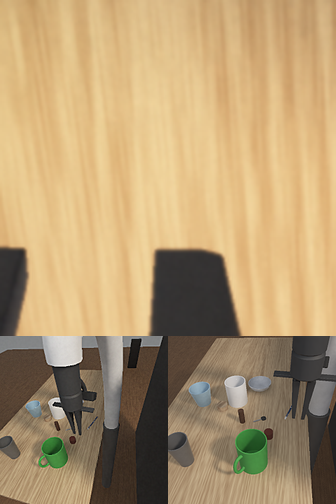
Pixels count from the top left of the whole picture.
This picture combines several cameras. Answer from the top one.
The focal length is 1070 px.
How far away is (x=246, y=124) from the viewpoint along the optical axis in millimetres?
337

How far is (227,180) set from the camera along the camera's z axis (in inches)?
13.63

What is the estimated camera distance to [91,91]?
1.093ft

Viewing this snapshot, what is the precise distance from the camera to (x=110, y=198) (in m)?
0.351

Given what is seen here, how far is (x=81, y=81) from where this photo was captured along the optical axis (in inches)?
13.06

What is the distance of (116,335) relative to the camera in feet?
1.234
